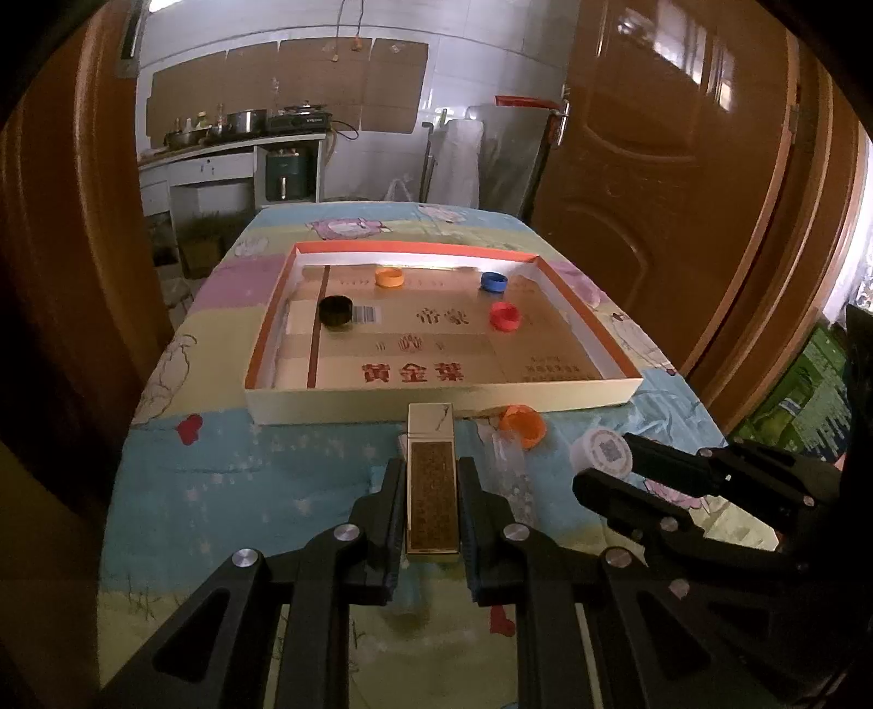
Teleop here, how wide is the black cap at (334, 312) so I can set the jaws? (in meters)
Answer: 0.030 m
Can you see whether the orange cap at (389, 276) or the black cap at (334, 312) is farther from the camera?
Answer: the orange cap
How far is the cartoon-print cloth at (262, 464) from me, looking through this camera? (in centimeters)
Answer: 17.7 cm
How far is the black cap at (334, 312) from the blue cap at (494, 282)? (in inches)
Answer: 7.1 in
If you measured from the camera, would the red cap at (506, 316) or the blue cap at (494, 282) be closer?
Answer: the red cap
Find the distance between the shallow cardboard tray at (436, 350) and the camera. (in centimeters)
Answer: 27.3 cm
